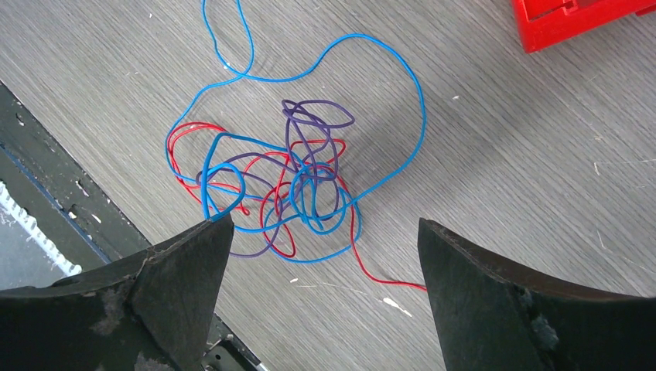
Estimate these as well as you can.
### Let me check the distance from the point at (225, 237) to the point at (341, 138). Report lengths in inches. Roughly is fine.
Measured point to point, the point at (225, 237) and the point at (341, 138) are 5 inches apart.

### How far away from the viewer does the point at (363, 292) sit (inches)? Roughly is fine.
Looking through the camera, the point at (363, 292) is about 11 inches away.

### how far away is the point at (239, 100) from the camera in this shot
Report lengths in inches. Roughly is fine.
The point at (239, 100) is at a depth of 11 inches.

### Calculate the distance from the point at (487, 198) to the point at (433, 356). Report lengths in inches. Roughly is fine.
The vector from the point at (487, 198) to the point at (433, 356) has a length of 5 inches.

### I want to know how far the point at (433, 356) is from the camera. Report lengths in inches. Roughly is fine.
The z-distance from the camera to the point at (433, 356) is 11 inches.

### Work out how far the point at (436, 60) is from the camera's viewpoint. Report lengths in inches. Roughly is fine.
From the viewpoint of this photo, the point at (436, 60) is 9 inches away.

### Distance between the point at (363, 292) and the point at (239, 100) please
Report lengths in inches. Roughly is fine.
A string stretched from the point at (363, 292) to the point at (239, 100) would measure 7 inches.

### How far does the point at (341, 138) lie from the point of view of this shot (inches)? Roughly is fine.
The distance from the camera to the point at (341, 138) comes out to 10 inches.

